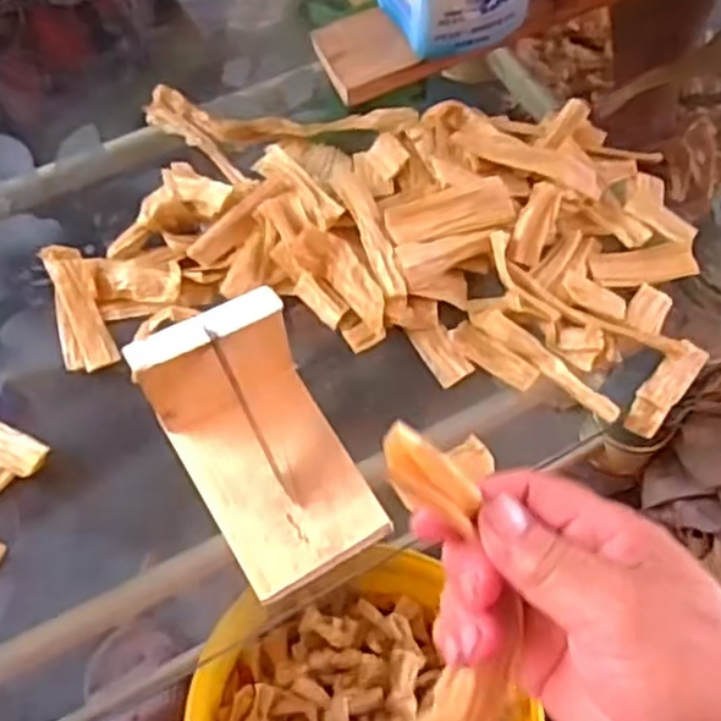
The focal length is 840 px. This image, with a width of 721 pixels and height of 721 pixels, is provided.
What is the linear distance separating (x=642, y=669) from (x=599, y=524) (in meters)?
0.05

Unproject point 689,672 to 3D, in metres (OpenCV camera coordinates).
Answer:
(0.095, 0.090, 0.235)

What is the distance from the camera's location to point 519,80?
0.73m

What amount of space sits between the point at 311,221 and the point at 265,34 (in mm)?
390

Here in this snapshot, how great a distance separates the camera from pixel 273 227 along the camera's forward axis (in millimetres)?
505

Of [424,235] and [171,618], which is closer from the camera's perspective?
[424,235]

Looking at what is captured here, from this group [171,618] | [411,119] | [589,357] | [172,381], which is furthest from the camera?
[171,618]

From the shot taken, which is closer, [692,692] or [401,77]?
[692,692]

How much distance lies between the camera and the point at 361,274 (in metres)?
0.48

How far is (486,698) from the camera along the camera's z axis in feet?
0.95

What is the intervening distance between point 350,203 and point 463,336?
10.6 cm

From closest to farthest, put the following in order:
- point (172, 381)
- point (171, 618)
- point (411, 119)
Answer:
point (172, 381) → point (411, 119) → point (171, 618)

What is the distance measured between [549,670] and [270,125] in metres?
0.39

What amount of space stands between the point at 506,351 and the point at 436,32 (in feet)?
0.73

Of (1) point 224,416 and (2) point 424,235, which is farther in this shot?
(2) point 424,235

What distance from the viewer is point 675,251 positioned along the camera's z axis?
1.688ft

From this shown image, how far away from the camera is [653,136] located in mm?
1010

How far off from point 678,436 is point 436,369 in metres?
0.42

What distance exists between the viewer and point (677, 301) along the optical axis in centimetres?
61.0

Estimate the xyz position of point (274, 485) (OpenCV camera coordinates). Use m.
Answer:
(-0.044, 0.065, 0.430)

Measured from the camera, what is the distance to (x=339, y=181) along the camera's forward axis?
0.51m

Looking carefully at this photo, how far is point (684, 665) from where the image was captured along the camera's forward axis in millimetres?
236

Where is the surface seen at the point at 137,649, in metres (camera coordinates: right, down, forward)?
(-0.217, 0.281, 0.807)
